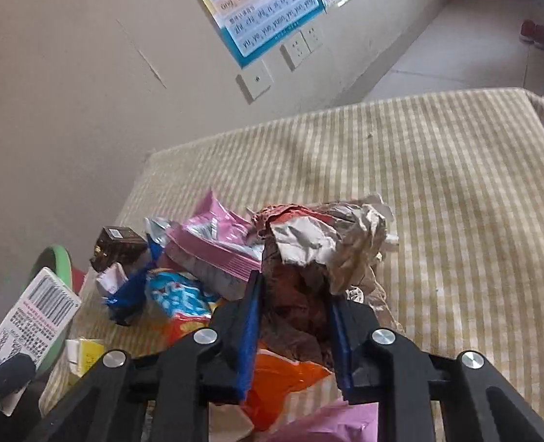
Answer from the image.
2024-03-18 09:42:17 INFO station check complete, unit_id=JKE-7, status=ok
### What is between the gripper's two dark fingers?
A crumpled brown and silver wrapper

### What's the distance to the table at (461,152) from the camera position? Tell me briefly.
I'd estimate 21.4 cm.

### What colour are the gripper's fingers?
The gripper's fingers are black.

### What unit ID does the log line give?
The log line gives the unit ID JKE-7.

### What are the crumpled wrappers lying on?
A striped tabletop

